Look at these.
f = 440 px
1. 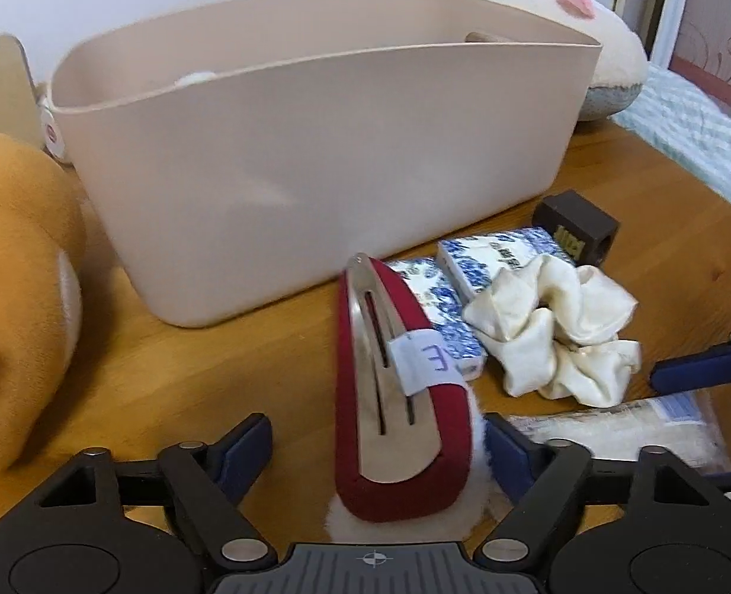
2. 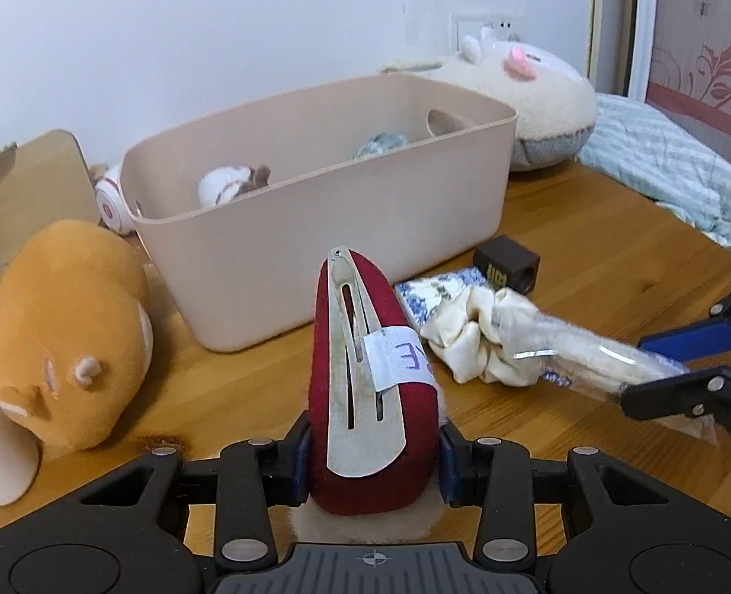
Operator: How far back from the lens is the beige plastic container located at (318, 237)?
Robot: ~10.3 inches
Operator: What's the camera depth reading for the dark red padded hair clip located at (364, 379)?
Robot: ~5.3 inches
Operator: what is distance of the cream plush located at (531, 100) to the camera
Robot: ~15.4 inches
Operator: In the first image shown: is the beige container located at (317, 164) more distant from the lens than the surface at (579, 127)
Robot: No
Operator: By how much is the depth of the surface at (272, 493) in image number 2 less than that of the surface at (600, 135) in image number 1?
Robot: 11.4 inches
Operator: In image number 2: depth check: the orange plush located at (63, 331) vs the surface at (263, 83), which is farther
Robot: The surface at (263, 83)
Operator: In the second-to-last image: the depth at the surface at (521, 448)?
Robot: ~4.3 inches
